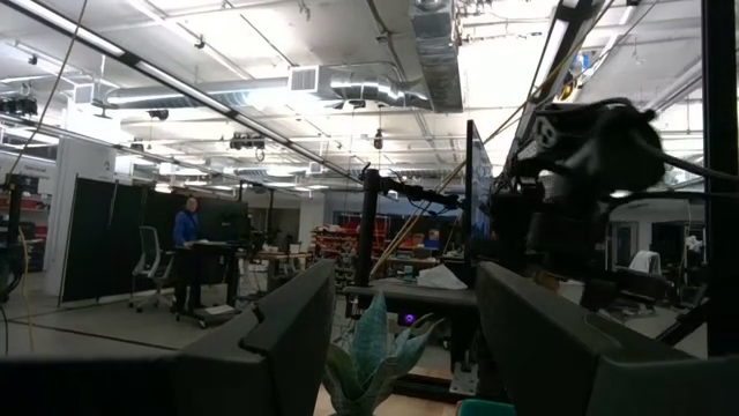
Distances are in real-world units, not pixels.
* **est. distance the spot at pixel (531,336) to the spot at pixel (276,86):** 4.1m
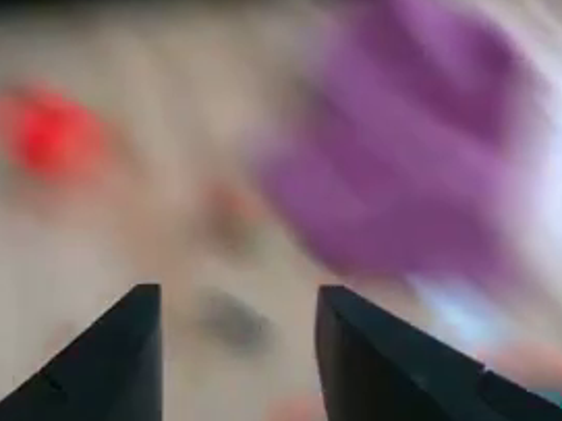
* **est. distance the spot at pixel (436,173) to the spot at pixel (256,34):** 0.2m
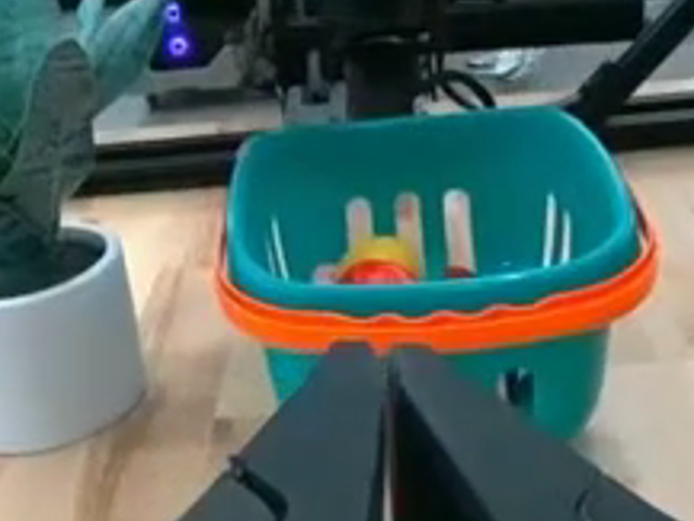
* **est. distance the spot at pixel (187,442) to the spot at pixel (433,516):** 0.4m
